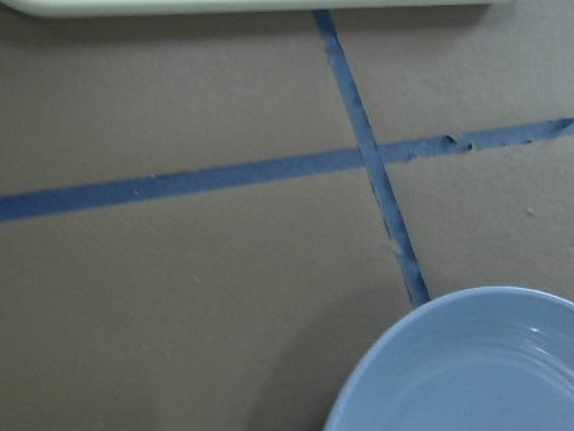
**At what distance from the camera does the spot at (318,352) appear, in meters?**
0.251 m

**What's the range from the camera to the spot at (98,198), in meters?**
0.236 m

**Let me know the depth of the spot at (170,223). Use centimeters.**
24.4 cm

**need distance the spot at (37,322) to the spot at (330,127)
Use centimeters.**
15.3 cm

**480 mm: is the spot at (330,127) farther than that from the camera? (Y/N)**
N

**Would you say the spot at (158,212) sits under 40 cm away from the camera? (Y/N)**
Y

